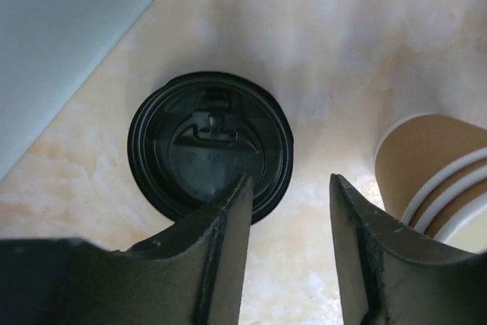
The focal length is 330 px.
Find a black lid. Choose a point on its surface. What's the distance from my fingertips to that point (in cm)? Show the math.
Where the fingertips would meet: pixel (290, 183), depth ≈ 14.9 cm
Black lid: pixel (211, 132), depth ≈ 19.3 cm
Forward = object depth - fingertip depth = 19.3 - 14.9 = 4.4 cm
Right of the fingertips ≈ -4.6 cm
Down from the fingertips ≈ -2.4 cm
Distance = √(forward² + right² + down²) = √(4.4² + (-4.6)² + (-2.4)²) = 6.8 cm
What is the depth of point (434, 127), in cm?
18.0
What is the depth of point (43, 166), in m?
0.22
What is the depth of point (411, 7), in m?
0.19
